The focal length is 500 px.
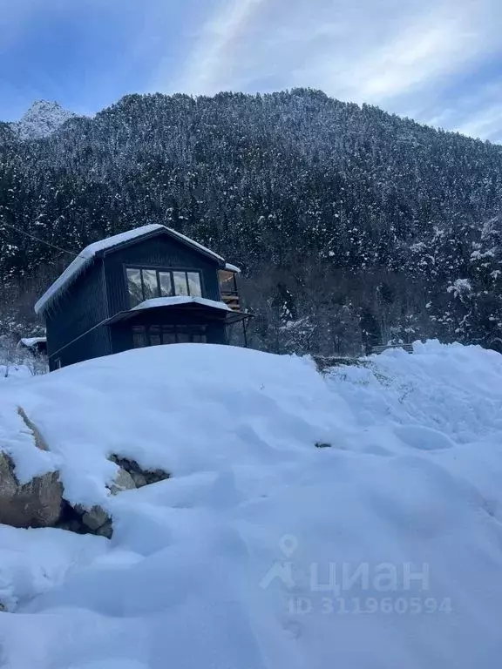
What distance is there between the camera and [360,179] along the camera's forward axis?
67.2m

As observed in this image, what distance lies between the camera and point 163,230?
20562 millimetres

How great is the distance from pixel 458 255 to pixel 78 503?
48200mm

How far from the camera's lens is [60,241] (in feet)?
167

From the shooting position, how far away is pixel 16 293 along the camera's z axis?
4628 centimetres

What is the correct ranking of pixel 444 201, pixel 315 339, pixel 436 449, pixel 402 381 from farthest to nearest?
pixel 444 201
pixel 315 339
pixel 402 381
pixel 436 449

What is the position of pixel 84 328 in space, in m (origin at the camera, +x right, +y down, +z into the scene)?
(-7.14, -0.24, 21.30)

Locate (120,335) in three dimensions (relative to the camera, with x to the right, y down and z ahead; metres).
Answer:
(-5.12, 0.05, 19.47)

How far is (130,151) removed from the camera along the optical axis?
2965 inches

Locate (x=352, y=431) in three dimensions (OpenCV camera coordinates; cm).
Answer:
(167, 160, 815)

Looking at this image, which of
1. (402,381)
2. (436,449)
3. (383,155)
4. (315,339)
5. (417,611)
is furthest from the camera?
(383,155)

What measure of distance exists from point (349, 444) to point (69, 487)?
4.08m

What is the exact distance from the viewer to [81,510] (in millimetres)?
5449

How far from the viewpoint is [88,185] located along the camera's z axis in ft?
200

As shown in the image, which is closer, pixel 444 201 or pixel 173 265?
pixel 173 265

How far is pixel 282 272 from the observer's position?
51.7 metres

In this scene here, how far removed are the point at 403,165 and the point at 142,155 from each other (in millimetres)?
38500

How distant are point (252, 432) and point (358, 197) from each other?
195ft

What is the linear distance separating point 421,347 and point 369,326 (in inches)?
1170

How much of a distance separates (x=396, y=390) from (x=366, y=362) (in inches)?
97.9

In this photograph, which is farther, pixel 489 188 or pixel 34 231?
pixel 489 188

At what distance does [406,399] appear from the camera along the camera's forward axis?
32.8 feet

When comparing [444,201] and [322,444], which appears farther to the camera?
[444,201]
